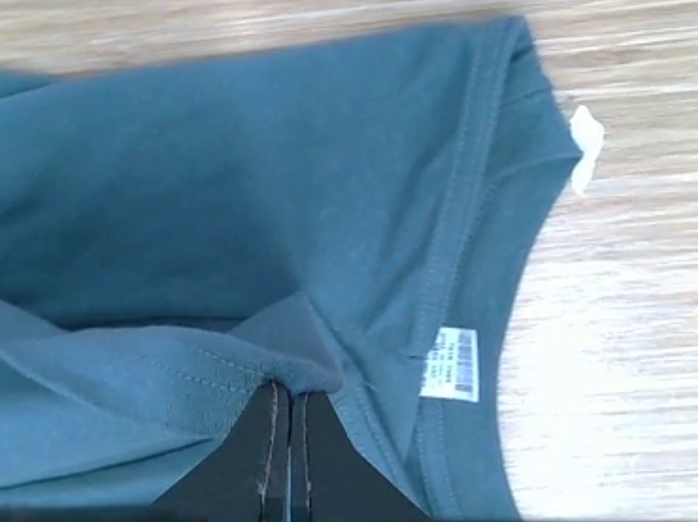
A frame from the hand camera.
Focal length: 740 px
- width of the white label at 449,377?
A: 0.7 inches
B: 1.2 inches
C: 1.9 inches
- A: 0.7 inches
